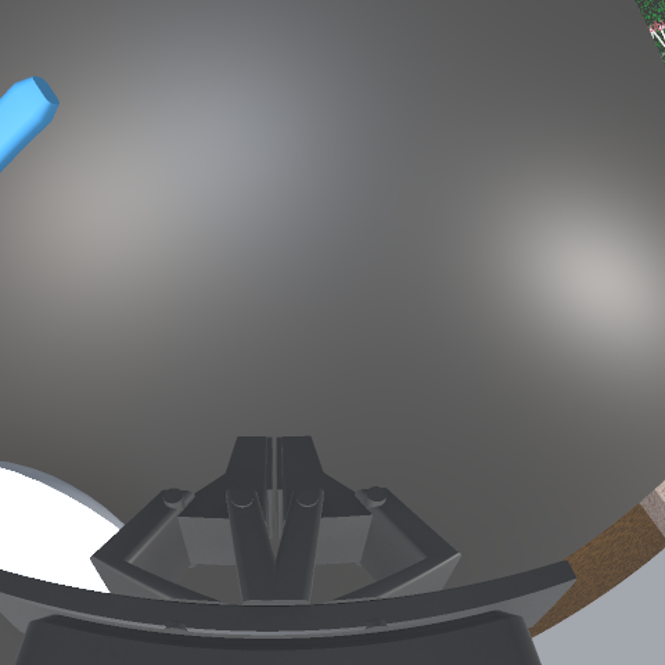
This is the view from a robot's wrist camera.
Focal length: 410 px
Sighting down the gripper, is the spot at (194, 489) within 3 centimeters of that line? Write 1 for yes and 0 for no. 0
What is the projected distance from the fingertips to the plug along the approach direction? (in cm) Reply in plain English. About 3.5 centimeters.
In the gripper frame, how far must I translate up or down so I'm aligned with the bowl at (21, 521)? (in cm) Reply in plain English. The bowl is 10.2 centimeters down.
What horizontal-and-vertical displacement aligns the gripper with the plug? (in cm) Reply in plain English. The move is 8.5 centimeters left and 9.2 centimeters up.
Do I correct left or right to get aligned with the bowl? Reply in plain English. Left, no doubt.
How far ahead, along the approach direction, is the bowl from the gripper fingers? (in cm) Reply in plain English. Around 4.1 centimeters to go.
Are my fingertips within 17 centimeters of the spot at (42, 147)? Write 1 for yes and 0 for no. 1
